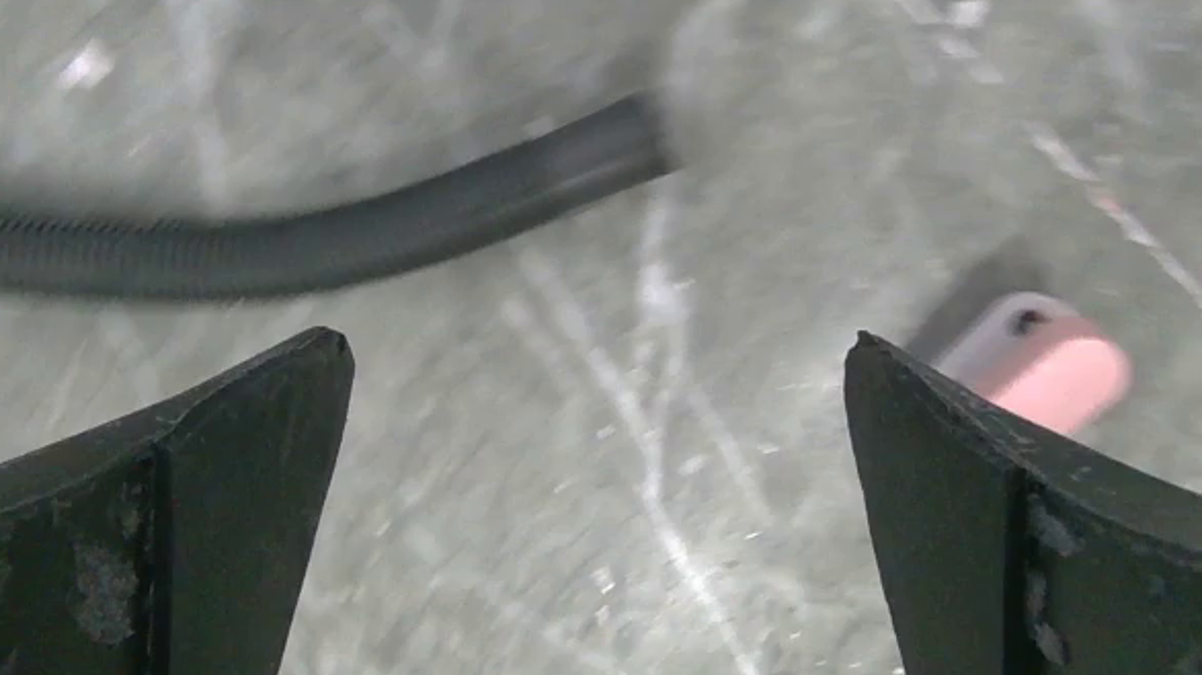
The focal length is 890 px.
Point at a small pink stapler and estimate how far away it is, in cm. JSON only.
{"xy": [1032, 358], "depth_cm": 23.5}
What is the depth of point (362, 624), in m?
0.288
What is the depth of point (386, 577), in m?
0.286
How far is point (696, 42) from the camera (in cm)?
25.8
